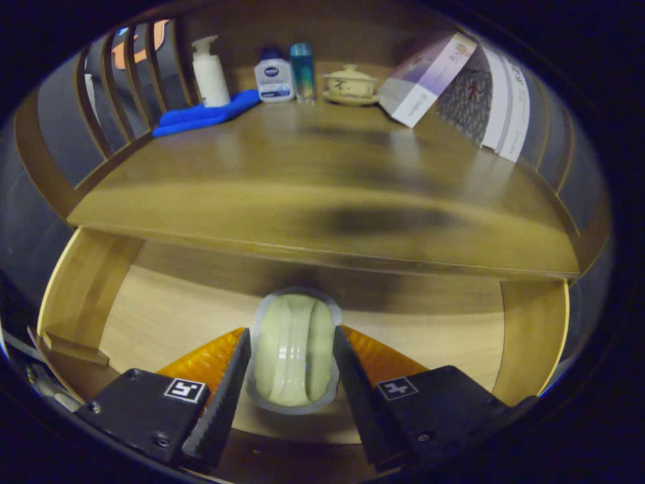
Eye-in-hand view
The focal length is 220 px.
Note to self: check how much farther the countertop at x=315, y=175 is from the camera than pixel x=445, y=228. [cm] Reply in plain English.
Answer: About 2.7 centimetres.
Note to self: check how much farther pixel x=433, y=167 is from the camera than pixel x=146, y=221. [cm] Reply in plain English.
Answer: About 3.9 centimetres.
Note to self: check how much farther the blue cloth at x=204, y=113 is from the camera than pixel x=373, y=252. [cm] Reply in plain English.
Answer: About 11.8 centimetres.
